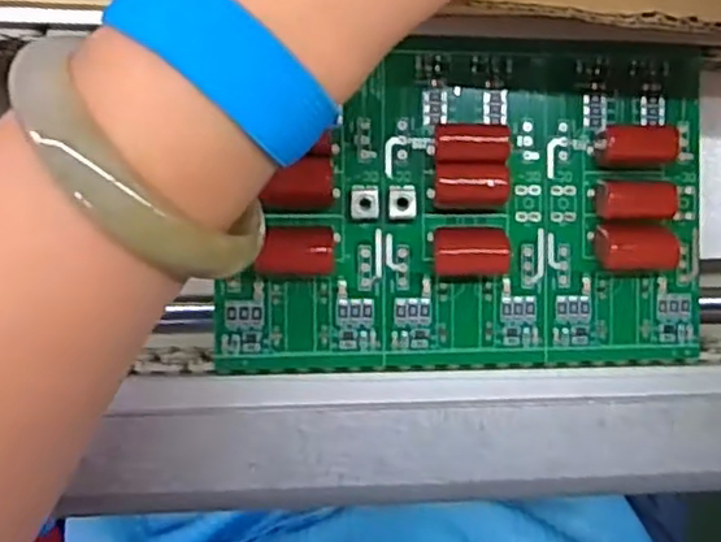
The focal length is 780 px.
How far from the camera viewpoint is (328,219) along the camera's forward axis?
0.962 feet

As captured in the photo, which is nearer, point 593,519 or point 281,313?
point 281,313

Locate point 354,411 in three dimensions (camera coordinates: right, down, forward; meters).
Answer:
(-0.001, 0.050, 0.288)

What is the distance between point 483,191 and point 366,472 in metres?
0.110

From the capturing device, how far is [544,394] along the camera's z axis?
28.9cm

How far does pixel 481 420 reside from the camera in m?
0.286

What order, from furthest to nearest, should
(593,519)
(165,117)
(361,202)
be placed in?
(593,519)
(361,202)
(165,117)

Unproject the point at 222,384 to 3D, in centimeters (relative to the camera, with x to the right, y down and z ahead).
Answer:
(-4.8, 4.0, 29.5)

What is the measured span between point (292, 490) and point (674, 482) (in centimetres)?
14.3

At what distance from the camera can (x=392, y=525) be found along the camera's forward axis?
404 millimetres

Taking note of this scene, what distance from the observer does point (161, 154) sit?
0.174m

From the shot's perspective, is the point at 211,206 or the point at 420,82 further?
the point at 420,82

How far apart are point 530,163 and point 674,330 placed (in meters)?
0.087

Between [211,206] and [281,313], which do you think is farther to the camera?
[281,313]

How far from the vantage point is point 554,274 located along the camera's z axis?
0.961 ft

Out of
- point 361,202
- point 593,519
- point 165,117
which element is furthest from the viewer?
point 593,519

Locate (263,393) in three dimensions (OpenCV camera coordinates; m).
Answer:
(-0.033, 0.044, 0.293)

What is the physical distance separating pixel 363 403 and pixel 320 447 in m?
0.022

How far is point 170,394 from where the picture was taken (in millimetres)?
294

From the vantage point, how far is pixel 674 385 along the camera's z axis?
0.945 ft

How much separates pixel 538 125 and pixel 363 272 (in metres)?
0.087

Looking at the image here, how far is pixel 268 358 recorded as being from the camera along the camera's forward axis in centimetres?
29.9
